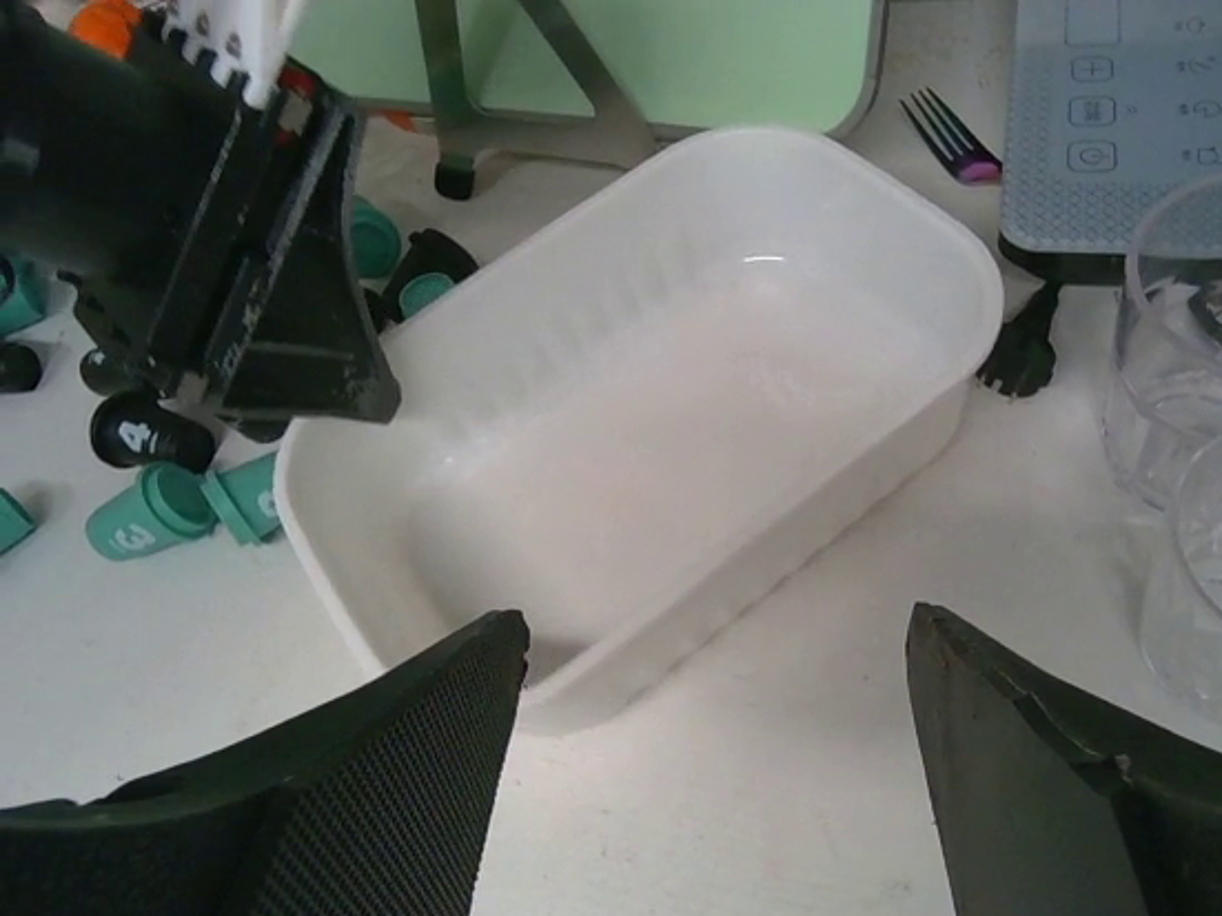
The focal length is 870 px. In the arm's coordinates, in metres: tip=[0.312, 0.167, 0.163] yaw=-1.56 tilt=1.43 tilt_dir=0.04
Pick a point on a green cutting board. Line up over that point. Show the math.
Green cutting board: at (706, 58)
Spot straight below the gripper: (795, 831)
Offset right in the picture: about -0.013 m
Offset up in the picture: about 0.289 m
Picture right, in the arm's axes = (cos(yaw), sin(yaw)) = (cos(-1.56), sin(-1.56)) = (0.011, -1.000)
Picture up, in the arm's axes = (-sin(yaw), cos(yaw)) = (1.000, 0.011)
Move = offset right * picture right + offset up * picture up = -0.013 * (0.011, -1.000) + 0.289 * (1.000, 0.011) = (0.289, 0.016) m
Target = tip + move = (0.312, 0.167) + (0.289, 0.016) = (0.601, 0.183) m
Distance to move = sqrt(0.289^2 + 0.016^2) = 0.289 m
Lined up before moving (within 0.02 m)? 0.289 >= 0.02, so no
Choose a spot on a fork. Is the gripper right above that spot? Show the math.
Fork: at (954, 145)
Spot straight below the gripper: (795, 831)
Offset right in the picture: about 0.090 m
Offset up in the picture: about 0.307 m
Picture right, in the arm's axes = (cos(yaw), sin(yaw)) = (cos(-1.56), sin(-1.56)) = (0.011, -1.000)
Picture up, in the arm's axes = (-sin(yaw), cos(yaw)) = (1.000, 0.011)
Move = offset right * picture right + offset up * picture up = 0.090 * (0.011, -1.000) + 0.307 * (1.000, 0.011) = (0.308, -0.087) m
Target = tip + move = (0.312, 0.167) + (0.308, -0.087) = (0.620, 0.080) m
Distance to move = sqrt(0.308^2 + (-0.087)^2) = 0.320 m
Lined up (within 0.02 m)? 0.320 >= 0.02, so no
